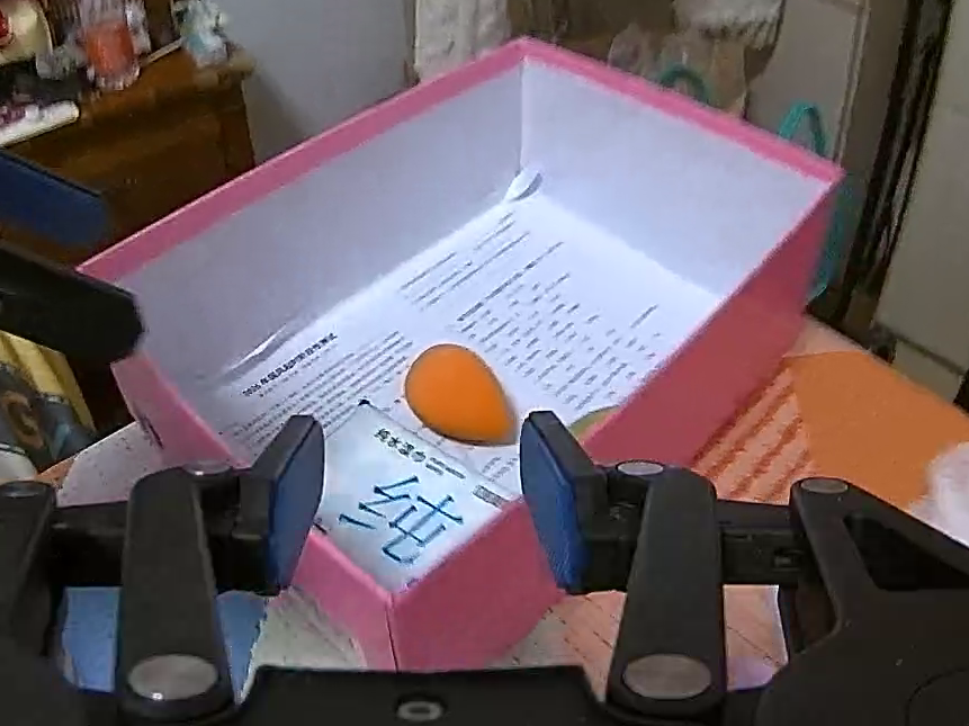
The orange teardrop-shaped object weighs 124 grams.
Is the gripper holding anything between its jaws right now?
No, it isn't holding anything.
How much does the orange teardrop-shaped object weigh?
124 grams
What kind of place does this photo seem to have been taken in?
It looks like a cluttered indoor room with a wooden cabinet in the background.
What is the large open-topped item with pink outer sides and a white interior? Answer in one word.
Box
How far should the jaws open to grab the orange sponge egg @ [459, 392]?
5.5 centimetres.
